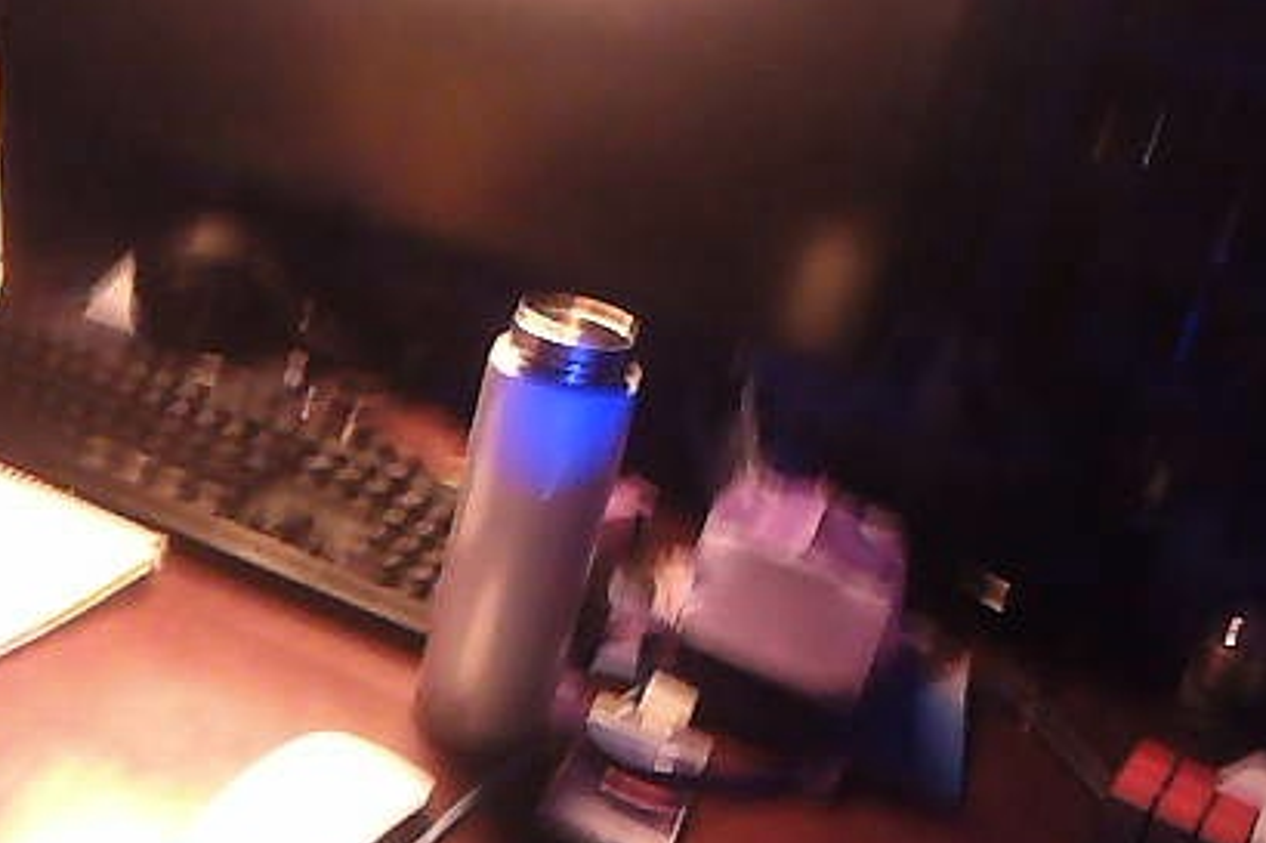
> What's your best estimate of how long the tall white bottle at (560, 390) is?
around 0.213 meters
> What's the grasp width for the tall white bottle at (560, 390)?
around 0.064 meters
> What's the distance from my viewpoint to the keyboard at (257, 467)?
around 0.796 meters
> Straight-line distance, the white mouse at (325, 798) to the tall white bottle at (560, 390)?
around 0.190 meters
